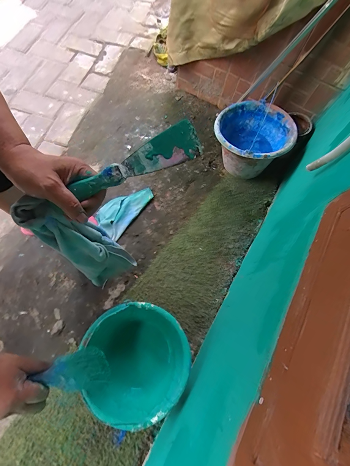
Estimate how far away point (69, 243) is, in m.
0.414
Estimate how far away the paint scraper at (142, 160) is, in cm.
30.7
